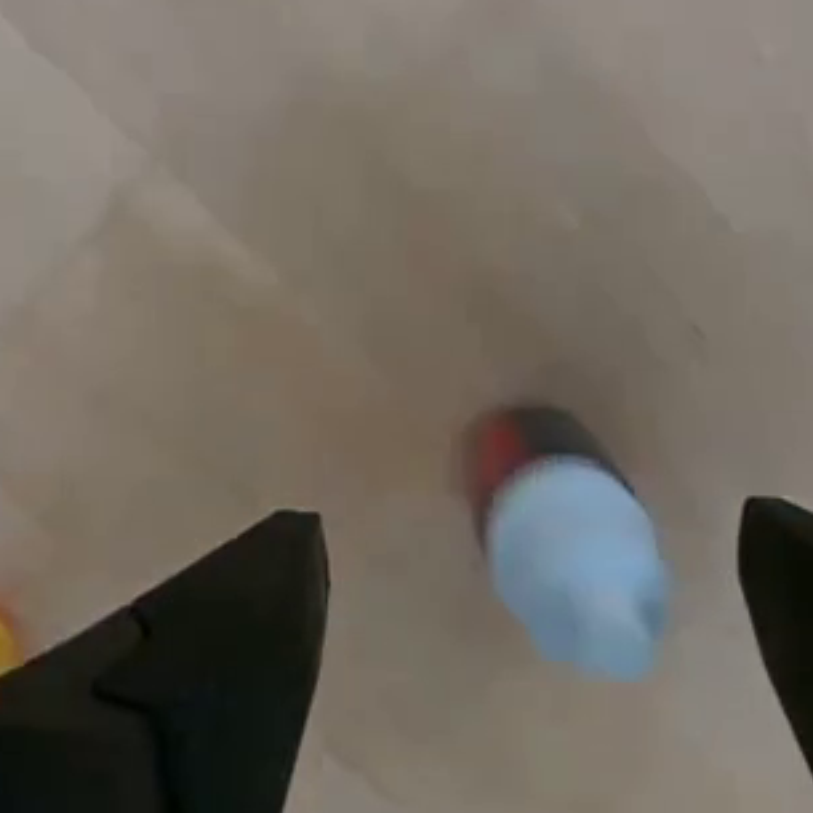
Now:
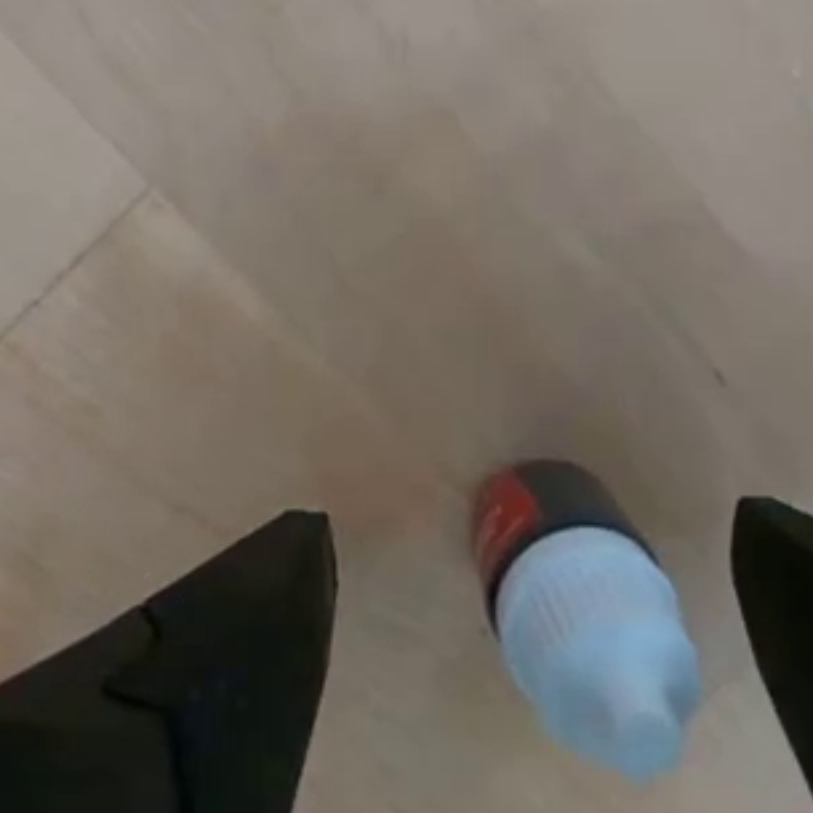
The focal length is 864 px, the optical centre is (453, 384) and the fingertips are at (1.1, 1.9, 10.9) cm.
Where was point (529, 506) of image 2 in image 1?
[518, 450]
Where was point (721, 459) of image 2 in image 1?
[697, 403]
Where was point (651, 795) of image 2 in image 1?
[626, 697]
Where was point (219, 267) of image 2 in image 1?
[218, 235]
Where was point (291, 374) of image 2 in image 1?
[289, 332]
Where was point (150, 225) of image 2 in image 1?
[152, 197]
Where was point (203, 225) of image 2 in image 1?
[203, 195]
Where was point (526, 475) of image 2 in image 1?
[514, 421]
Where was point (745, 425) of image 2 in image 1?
[721, 372]
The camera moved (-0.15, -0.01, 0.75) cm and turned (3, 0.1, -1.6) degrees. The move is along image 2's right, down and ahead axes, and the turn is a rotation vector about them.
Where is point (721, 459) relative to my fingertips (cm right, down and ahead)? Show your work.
Same point in image 1: (697, 403)
Lens distortion: small
Corrected for the turn = (697, 403) rotated by (-3, -0.1, 1.6) degrees = (695, 455)
Shift in x = 695 − 721 = -26 px
Pixels from centre = 695 − 453 = 242 px
Depth = (focal length × move right − pixels from centre × move ahead) ÷ shift = (864 × (-0.15) − 242 × 0.75) ÷ (-26) = (-129.6 − 181.5) ÷ (-26) = -311.1 ÷ (-26) = 12.0 cm
Right of the camera = (x − centre x) × depth ÷ focal length = (721 − 453) × 12.0 ÷ 864 = 3.7 cm
Down from the camera = (y − centre y) × depth ÷ focal length = (459 − 384) × 12.0 ÷ 864 = 1.0 cm
From the fingertips = (right, down, depth) − fingertips = (3.7, 1.0, 12.0) − (1.1, 1.9, 10.9) = (2.6, -0.9, 1.1) cm
Is that point where the fingertips would close? maybe
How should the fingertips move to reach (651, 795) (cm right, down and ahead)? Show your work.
Same point in image 1: (626, 697)
Lens distortion: too large to triangulate
Depth ≈ 12.3 cm
Right of the camera = (x − centre x) × depth ÷ focal length = (651 − 453) × 12.3 ÷ 864 = 2.8 cm
Down from the camera = (y − centre y) × depth ÷ focal length = (795 − 384) × 12.3 ÷ 864 = 5.9 cm
From the fingertips = (right, down, depth) − fingertips = (2.8, 5.9, 12.3) − (1.1, 1.9, 10.9) = (1.7, 4.0, 1.4) cm
Is that point where the fingertips would close? no
